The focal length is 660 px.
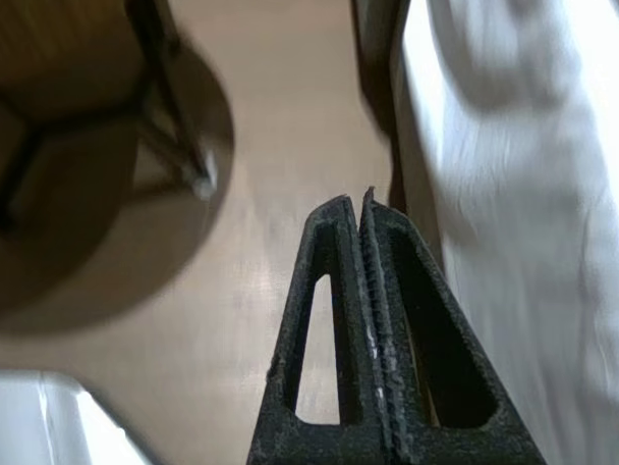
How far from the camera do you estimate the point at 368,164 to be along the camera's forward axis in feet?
2.92

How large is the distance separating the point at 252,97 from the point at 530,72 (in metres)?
0.61

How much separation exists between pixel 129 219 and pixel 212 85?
0.738 ft

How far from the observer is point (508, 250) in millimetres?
389

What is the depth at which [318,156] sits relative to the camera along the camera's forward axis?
2.926ft

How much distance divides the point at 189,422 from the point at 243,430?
6.6 centimetres

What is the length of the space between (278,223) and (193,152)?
0.15m

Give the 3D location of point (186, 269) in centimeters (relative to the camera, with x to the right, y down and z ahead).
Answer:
(-16.0, 4.8, 83.9)

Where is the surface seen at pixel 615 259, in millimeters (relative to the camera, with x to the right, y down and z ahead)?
(133, 12, 291)

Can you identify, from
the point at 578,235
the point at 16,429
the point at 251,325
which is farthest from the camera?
the point at 251,325

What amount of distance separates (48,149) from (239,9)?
1.124 feet

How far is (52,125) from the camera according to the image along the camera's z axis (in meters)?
0.91

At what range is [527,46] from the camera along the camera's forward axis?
347mm

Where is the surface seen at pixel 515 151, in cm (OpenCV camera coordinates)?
(11.3, -4.5, 36.7)

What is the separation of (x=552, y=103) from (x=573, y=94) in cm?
2.0

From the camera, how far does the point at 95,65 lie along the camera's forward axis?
93.5 cm

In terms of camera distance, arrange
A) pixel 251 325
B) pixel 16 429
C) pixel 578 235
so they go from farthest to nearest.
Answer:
pixel 251 325 → pixel 16 429 → pixel 578 235

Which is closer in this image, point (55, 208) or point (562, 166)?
point (562, 166)

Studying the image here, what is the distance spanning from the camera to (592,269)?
30.8cm

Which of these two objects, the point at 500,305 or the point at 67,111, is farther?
the point at 67,111

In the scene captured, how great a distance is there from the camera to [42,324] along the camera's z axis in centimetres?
81.4

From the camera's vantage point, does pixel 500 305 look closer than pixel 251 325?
Yes

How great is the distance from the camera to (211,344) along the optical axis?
81.0 centimetres
